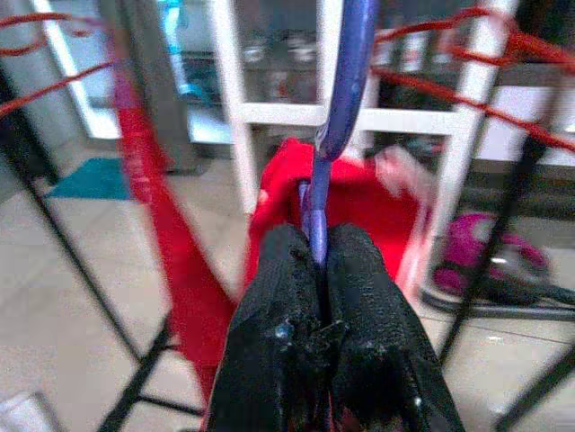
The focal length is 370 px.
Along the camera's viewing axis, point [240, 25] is 96 cm out.
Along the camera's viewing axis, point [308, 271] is 7 cm out.
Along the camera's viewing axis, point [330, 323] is 7 cm out.
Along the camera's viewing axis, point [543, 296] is 93 cm out.
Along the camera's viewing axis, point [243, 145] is 113 cm out.
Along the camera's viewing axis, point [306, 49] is 97 cm out.
